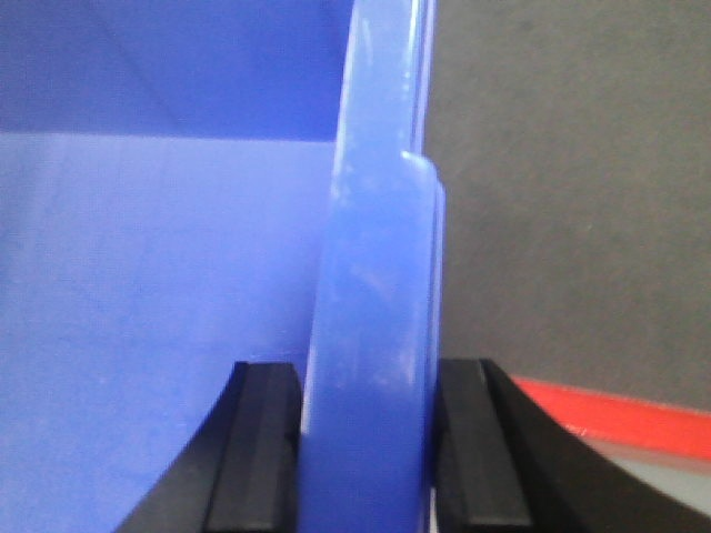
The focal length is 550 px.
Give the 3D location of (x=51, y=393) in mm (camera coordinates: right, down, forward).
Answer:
(-152, 73, 278)

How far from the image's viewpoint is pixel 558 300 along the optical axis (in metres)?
0.441

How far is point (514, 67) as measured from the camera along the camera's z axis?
1.840 ft

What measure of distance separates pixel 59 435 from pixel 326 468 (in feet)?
0.783

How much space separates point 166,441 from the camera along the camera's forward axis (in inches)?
10.55

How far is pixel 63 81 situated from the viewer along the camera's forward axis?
0.927ft

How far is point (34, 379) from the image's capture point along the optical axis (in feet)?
0.933

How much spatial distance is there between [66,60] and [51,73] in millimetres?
20

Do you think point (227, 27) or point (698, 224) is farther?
point (698, 224)

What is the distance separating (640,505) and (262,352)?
237 mm

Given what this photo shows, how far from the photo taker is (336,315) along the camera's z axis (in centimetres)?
10.0

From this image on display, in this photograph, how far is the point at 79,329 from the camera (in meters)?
0.284

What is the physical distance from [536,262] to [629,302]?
0.250 feet

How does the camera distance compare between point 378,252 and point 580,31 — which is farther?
point 580,31

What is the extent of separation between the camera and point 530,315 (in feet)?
1.438

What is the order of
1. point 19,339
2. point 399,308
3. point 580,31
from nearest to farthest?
point 399,308, point 19,339, point 580,31

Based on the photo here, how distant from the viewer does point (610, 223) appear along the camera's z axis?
1.539ft

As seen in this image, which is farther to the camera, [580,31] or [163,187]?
[580,31]

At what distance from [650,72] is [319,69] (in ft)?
1.446

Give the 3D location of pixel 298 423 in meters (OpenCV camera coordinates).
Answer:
(-0.010, 0.030, 0.095)

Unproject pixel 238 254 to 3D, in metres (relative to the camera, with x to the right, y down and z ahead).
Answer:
(-0.060, 0.003, 0.288)

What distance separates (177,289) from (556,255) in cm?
31.3

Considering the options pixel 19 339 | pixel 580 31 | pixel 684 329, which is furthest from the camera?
pixel 580 31
